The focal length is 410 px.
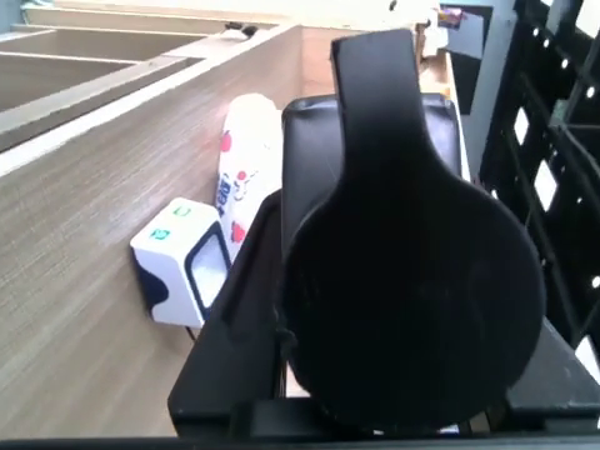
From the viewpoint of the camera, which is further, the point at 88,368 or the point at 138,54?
the point at 138,54

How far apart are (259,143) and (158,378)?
0.339m

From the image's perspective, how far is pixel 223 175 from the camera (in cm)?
54.0

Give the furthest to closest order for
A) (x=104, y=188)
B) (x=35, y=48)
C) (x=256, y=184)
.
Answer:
(x=35, y=48)
(x=256, y=184)
(x=104, y=188)

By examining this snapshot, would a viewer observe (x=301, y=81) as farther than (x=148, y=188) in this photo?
Yes

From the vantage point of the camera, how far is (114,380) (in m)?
0.440

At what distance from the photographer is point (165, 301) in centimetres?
44.1

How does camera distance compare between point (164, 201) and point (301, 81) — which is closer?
point (164, 201)

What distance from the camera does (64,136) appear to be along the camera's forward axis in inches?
12.09

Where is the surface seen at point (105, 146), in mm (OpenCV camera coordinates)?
(-164, -66, 346)

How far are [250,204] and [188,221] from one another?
0.111 meters

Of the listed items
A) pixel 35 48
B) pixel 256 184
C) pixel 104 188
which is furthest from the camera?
pixel 35 48

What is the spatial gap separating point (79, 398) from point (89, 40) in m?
0.838

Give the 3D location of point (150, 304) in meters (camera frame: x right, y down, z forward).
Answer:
(-0.166, 0.088, 0.455)

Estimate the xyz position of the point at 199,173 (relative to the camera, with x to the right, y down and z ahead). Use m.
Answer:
(-0.130, -0.067, 0.527)

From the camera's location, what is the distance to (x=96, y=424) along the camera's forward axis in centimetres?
42.7

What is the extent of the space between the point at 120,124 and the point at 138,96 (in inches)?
1.86

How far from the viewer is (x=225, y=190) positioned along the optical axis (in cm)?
53.7

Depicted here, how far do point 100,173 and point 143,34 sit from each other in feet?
2.264

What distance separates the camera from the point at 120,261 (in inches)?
15.92

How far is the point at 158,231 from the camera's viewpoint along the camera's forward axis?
419 millimetres

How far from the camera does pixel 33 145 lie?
11.48 inches

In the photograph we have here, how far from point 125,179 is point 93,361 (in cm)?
17.9
